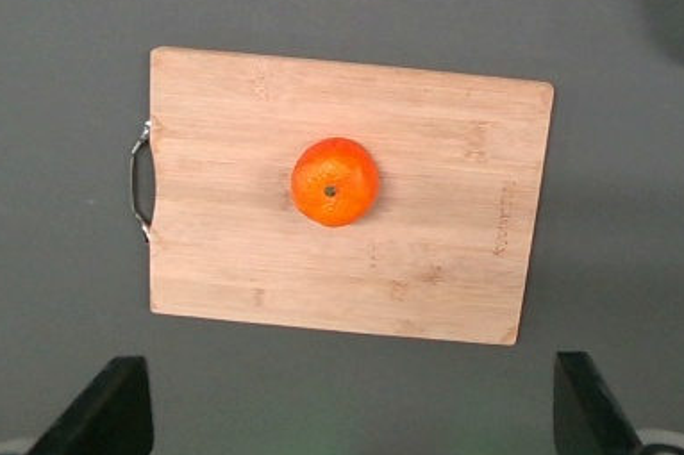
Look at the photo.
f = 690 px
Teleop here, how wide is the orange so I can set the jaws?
6.8cm.
